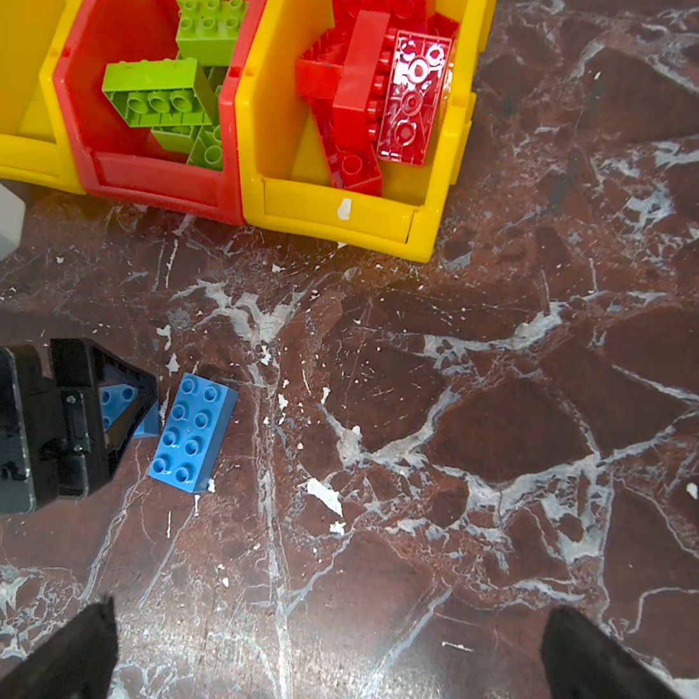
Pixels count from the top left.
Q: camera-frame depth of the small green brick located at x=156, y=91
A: About 11.2 inches.
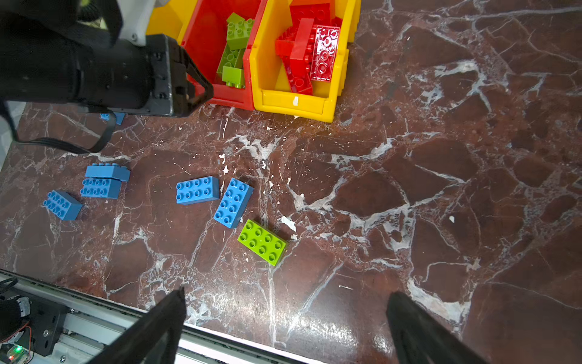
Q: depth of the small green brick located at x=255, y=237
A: About 11.1 inches.
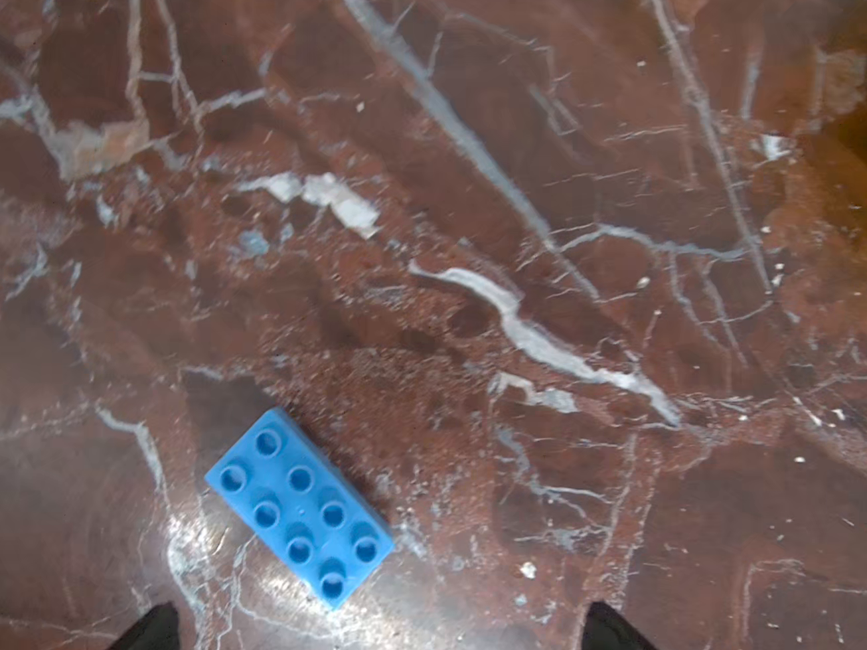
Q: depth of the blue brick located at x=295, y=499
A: About 6.1 inches.
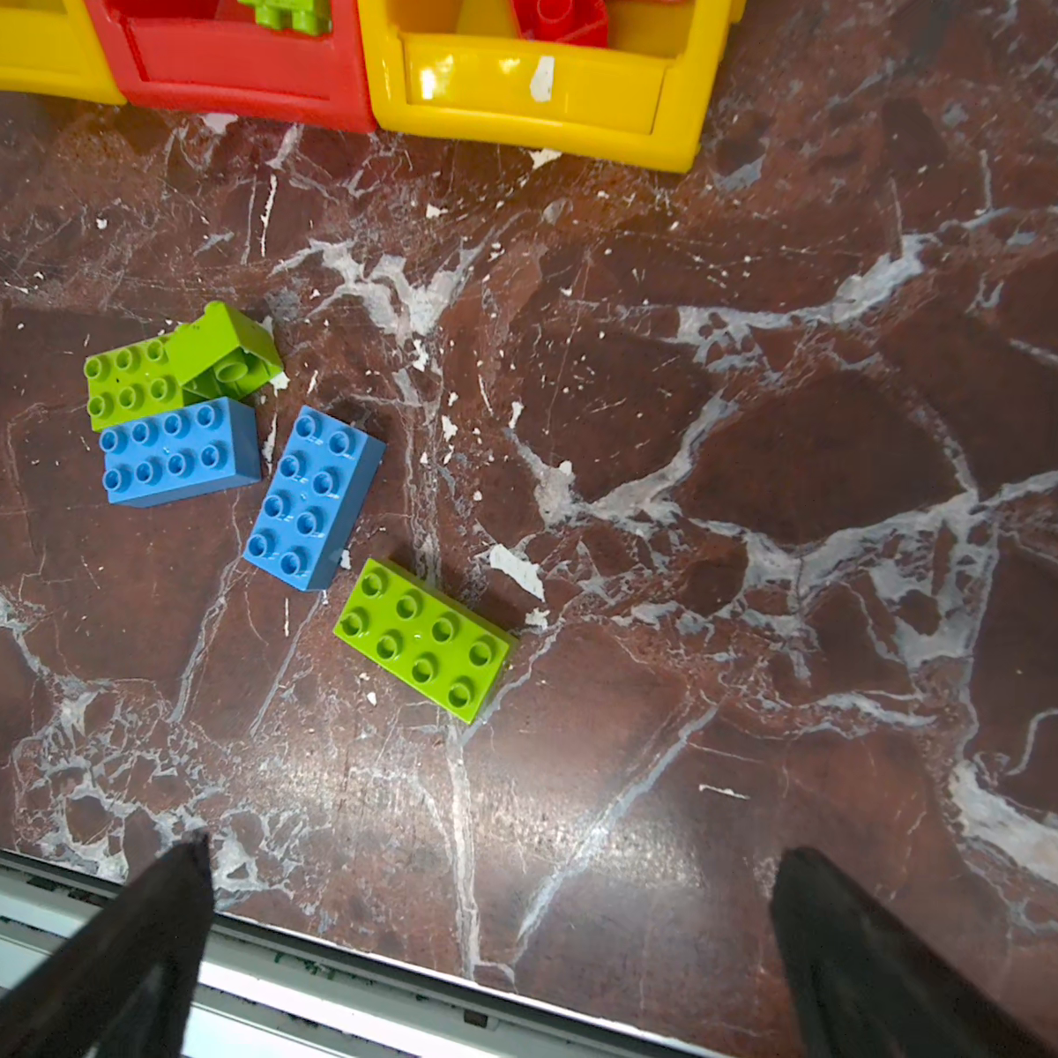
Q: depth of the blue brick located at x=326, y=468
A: About 9.3 inches.
